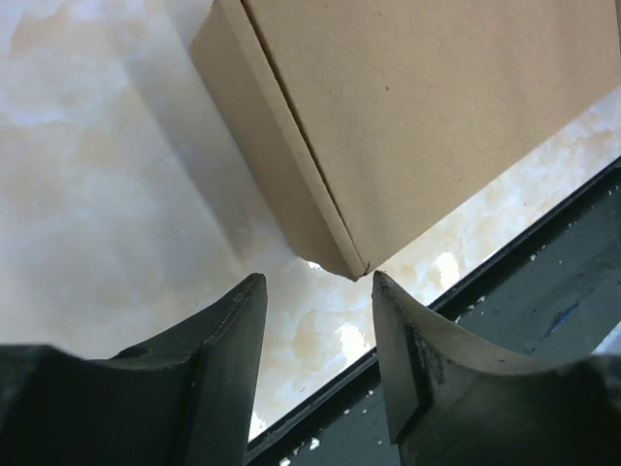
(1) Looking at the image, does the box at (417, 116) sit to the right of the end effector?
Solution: Yes.
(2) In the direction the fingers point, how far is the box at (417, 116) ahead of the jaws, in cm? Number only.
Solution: 2.7
